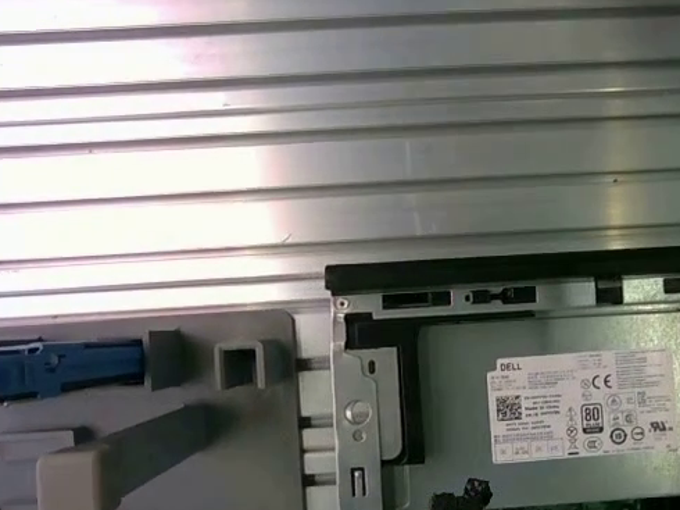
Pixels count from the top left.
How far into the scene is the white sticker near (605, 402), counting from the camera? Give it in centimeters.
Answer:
22.4 cm.
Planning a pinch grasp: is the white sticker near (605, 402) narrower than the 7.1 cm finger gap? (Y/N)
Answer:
Y.
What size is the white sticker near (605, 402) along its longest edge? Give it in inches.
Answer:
3.0 in.
